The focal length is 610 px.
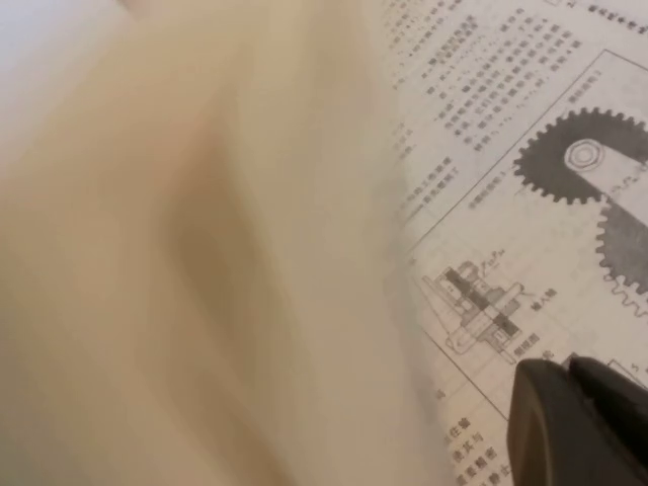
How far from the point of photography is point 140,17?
1.214 feet

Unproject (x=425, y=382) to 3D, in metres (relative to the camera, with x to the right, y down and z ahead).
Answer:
(0.034, 0.043, 0.200)

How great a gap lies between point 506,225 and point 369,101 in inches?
3.55

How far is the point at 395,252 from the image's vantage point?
227mm

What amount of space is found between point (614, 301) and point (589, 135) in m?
0.058

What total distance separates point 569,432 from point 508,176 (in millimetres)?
143

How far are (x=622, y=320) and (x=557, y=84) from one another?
0.292 ft

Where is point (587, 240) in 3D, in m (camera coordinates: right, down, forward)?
(0.082, -0.003, 0.190)

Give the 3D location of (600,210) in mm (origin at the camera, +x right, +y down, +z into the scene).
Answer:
(87, -13, 191)

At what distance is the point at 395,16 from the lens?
276mm

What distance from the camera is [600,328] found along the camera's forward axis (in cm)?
17.8

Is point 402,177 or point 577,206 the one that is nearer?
point 577,206

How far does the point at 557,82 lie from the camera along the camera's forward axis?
0.714 ft

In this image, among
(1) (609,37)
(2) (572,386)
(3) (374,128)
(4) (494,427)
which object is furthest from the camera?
(3) (374,128)

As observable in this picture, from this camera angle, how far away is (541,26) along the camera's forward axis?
0.230 meters

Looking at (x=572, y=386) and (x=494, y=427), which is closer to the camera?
(x=572, y=386)

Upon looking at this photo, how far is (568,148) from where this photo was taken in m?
0.206

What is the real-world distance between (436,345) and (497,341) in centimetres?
2.0

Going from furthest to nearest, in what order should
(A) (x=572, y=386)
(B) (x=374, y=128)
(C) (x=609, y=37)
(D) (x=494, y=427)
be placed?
(B) (x=374, y=128)
(C) (x=609, y=37)
(D) (x=494, y=427)
(A) (x=572, y=386)

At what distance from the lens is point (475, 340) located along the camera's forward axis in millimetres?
197

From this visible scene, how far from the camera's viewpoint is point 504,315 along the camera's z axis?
0.640 feet

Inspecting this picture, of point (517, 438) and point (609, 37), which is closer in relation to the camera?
point (517, 438)
